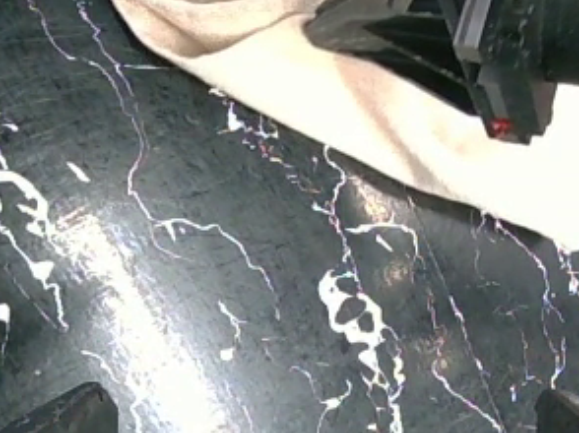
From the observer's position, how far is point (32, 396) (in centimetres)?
29.2

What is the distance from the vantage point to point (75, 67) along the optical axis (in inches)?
11.87

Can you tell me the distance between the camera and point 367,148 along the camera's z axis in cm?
34.3

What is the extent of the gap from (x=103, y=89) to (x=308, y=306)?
0.124 metres

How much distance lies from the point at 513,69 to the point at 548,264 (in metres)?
0.222

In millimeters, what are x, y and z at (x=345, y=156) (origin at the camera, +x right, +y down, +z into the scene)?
(26, -26, 350)

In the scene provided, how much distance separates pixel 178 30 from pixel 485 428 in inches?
9.60

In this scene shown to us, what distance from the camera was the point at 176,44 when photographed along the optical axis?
1.031 feet

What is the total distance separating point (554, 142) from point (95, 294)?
0.228 m

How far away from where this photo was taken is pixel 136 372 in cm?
30.9

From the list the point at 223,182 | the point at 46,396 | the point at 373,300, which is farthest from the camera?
the point at 373,300

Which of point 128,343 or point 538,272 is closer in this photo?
point 128,343

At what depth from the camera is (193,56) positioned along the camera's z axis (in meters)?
0.315

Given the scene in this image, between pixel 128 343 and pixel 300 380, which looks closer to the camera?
pixel 128 343

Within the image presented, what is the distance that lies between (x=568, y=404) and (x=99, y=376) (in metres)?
0.216

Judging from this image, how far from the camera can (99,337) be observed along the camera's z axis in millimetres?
303

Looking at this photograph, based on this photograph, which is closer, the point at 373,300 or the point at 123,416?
the point at 123,416

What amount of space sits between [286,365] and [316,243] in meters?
0.056

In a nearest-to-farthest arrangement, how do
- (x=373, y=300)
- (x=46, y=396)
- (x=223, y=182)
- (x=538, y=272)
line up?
(x=46, y=396)
(x=223, y=182)
(x=373, y=300)
(x=538, y=272)

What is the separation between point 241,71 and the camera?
1.016ft

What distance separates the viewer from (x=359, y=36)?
0.958 ft

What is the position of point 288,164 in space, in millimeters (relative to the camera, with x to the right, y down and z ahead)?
(0, -22, 339)

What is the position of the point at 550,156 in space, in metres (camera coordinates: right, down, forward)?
(0.128, -0.029, 0.374)
